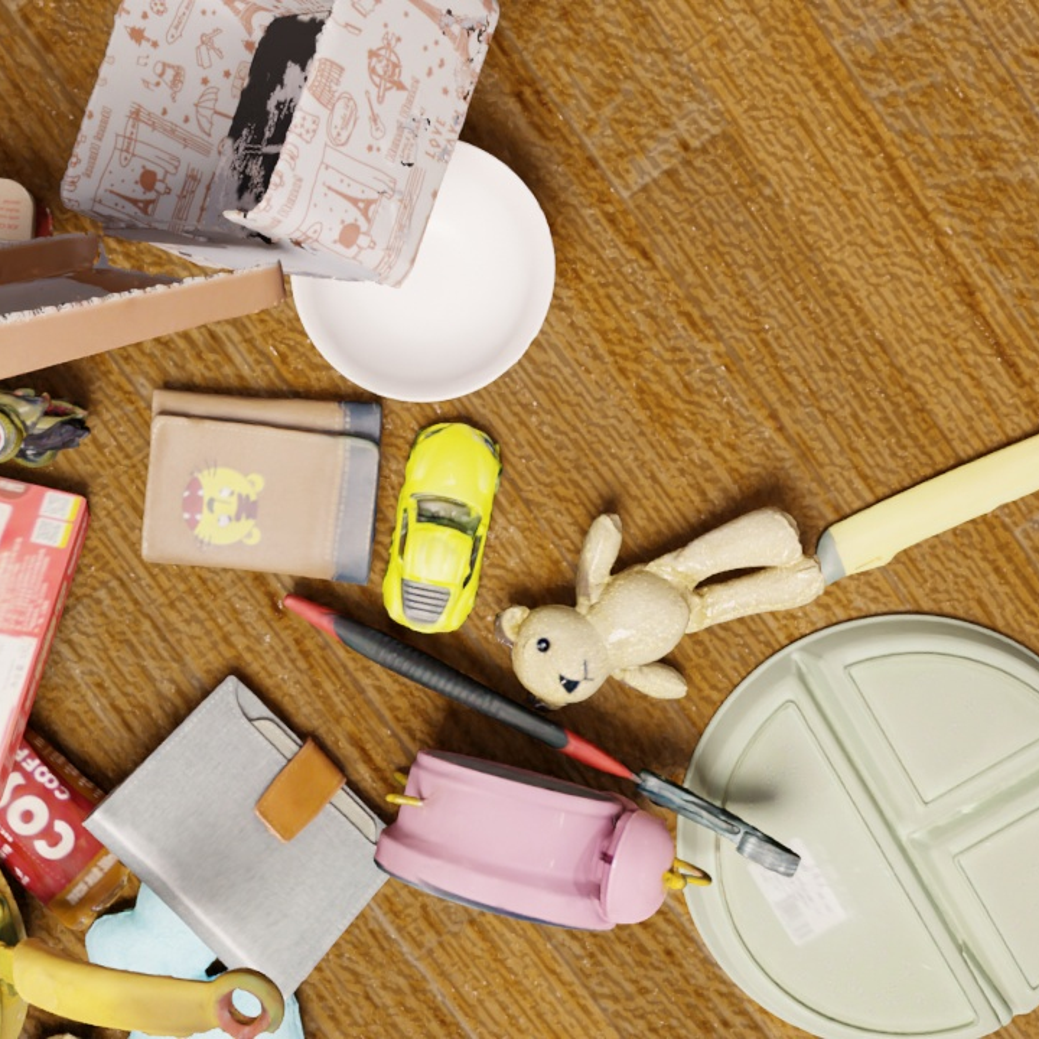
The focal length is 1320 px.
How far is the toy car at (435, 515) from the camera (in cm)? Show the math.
Endpoints: (463, 422), (419, 633)
Real size ≈ 10.6 cm
Size in the image = √((463 − 419)² + (633 − 422)²) = 216 px
Depth = focal length × real size ÷ size in the image = 1320 × 10.6 ÷ 216 = 64.8 cm
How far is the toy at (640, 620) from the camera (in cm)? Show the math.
Endpoints: (533, 698), (785, 511)
Real size ≈ 15.1 cm
Size in the image = √((785 − 533)² + (698 − 511)²) = 314 px
Depth = focal length × real size ÷ size in the image = 1320 × 15.1 ÷ 314 = 63.5 cm
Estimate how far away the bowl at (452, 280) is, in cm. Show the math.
Endpoints: (331, 367), (537, 199)
Real size ≈ 12.5 cm
Size in the image = √((537 − 331)² + (367 − 199)²) = 266 px
Depth = focal length × real size ÷ size in the image = 1320 × 12.5 ÷ 266 = 62.0 cm
